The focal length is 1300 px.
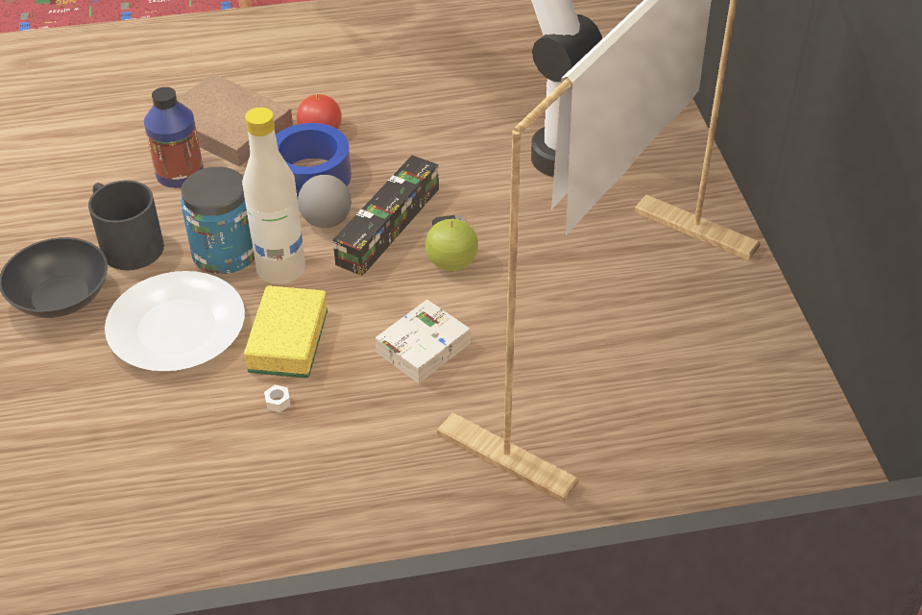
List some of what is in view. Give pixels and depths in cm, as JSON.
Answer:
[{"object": "bowl", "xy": [54, 277], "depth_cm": 158.6}, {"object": "mug", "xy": [131, 234], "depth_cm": 156.1}]

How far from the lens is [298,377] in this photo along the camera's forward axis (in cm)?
147.4

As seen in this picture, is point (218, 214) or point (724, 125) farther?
point (724, 125)

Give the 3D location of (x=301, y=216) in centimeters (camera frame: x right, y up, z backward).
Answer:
(-20.4, 11.6, -166.7)

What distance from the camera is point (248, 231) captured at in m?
1.565

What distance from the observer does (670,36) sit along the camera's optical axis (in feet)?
4.168

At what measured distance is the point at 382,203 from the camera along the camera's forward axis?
5.305ft

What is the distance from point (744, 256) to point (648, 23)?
1.551ft

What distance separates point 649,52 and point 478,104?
2.003ft

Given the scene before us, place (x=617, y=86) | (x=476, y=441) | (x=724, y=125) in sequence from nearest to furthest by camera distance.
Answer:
(x=617, y=86)
(x=476, y=441)
(x=724, y=125)

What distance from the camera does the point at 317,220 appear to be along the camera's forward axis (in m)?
1.615

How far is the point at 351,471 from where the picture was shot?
138.3cm

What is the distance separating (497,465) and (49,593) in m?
0.468

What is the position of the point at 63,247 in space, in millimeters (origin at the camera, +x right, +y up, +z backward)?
(-483, 73, -1586)

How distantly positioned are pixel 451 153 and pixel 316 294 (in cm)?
34.1

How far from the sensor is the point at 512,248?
3.831 feet

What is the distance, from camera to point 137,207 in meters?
1.623

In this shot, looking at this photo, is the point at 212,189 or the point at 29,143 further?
the point at 29,143
